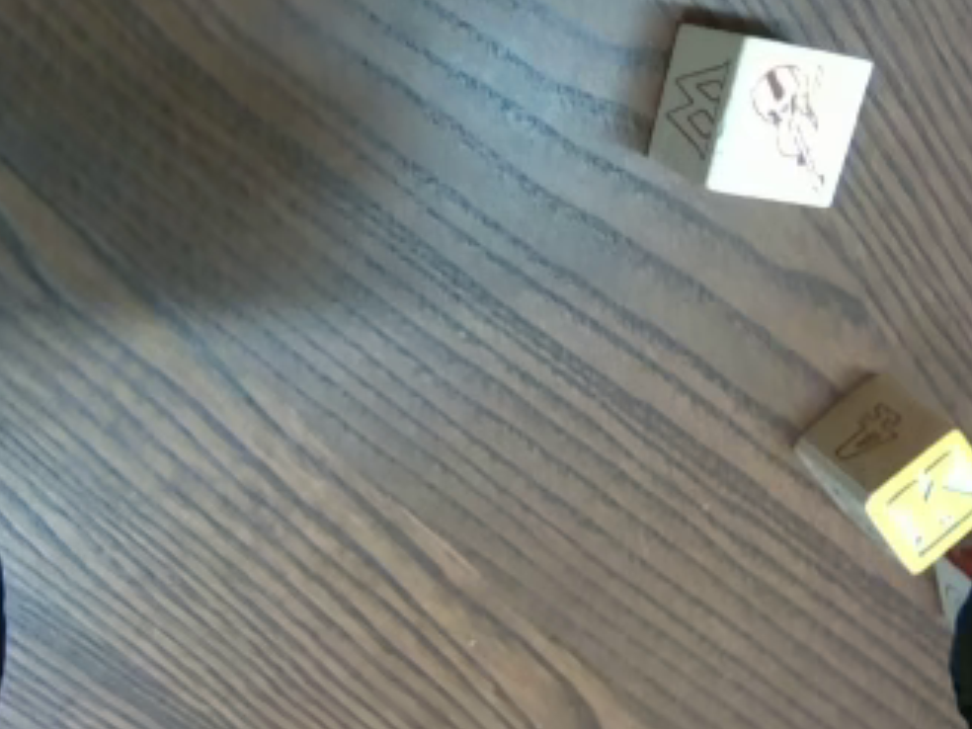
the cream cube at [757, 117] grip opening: 1.5 inches
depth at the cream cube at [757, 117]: 7.5 inches
